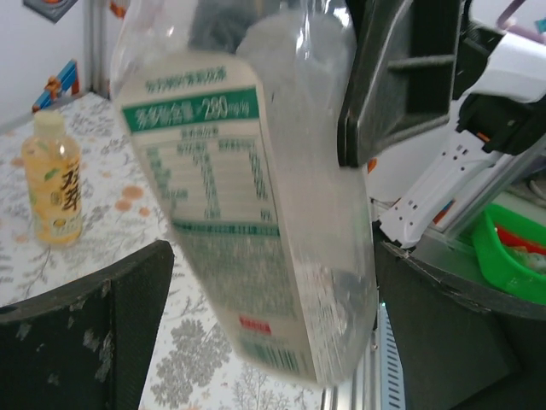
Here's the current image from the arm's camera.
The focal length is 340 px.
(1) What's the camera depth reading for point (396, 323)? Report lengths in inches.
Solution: 4.5 inches.
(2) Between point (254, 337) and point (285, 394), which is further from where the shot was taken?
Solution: Point (285, 394).
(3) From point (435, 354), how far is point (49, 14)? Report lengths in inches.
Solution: 35.0 inches.
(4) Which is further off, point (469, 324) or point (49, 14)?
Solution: Point (49, 14).
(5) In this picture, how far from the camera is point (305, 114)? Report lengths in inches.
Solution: 3.3 inches.
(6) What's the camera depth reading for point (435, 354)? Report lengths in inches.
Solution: 3.4 inches.
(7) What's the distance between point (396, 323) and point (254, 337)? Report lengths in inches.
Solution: 2.0 inches.
